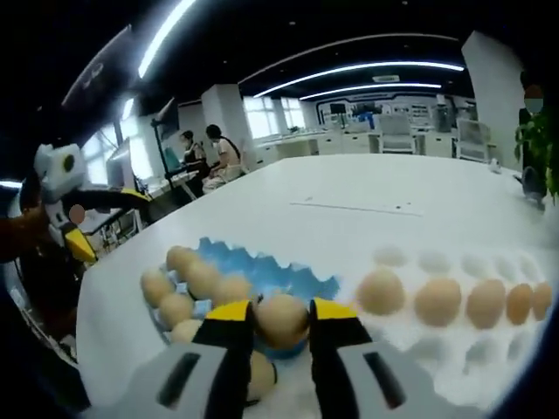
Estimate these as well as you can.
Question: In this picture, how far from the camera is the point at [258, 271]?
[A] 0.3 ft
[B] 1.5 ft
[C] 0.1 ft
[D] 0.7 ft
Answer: [D] 0.7 ft

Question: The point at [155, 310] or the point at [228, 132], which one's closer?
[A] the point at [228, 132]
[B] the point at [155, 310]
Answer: [B] the point at [155, 310]

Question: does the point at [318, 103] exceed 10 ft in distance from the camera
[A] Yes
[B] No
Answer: [A] Yes

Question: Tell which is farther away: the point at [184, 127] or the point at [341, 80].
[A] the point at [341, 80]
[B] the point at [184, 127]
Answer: [A] the point at [341, 80]

